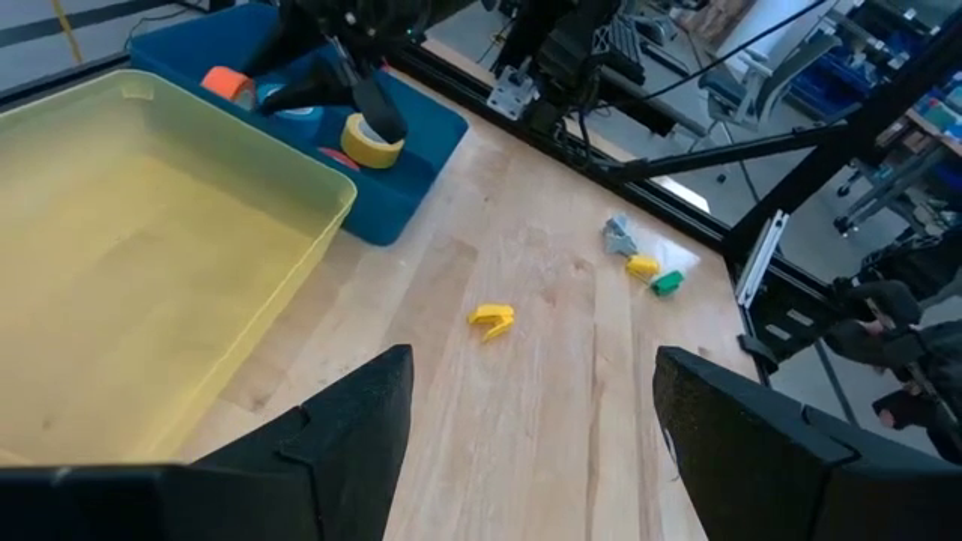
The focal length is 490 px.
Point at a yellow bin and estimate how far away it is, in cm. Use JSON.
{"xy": [172, 217], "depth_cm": 35.9}
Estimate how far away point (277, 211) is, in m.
0.40
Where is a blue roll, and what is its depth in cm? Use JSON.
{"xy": [298, 120], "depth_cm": 46.6}
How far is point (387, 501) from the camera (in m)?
0.09
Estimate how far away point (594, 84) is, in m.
0.68
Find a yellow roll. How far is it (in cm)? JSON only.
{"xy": [366, 148], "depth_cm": 48.6}
